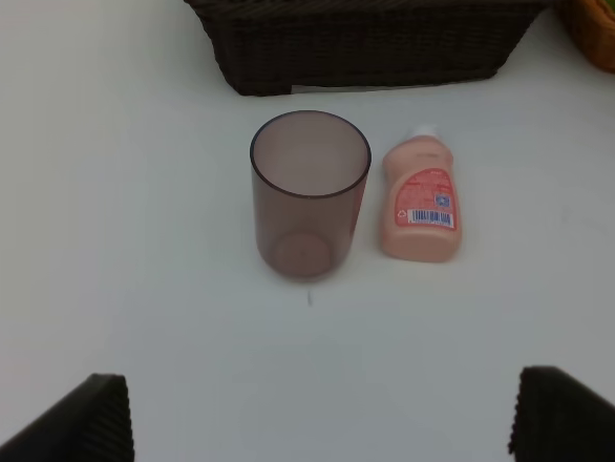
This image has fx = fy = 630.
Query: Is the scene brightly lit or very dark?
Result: The scene is brightly lit, with a pale, evenly lit tabletop.
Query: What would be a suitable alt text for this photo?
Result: A translucent cup and a small pink bottle sit on a white surface in front of a dark basket.
Query: Which of these two is further from the camera: the pink bottle at pixel (420, 201), the mauve cup at pixel (310, 195)?
Result: pink bottle
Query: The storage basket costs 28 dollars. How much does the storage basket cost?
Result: The storage basket costs 28 dollars.
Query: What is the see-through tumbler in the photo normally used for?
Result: It is normally used for holding drinks.
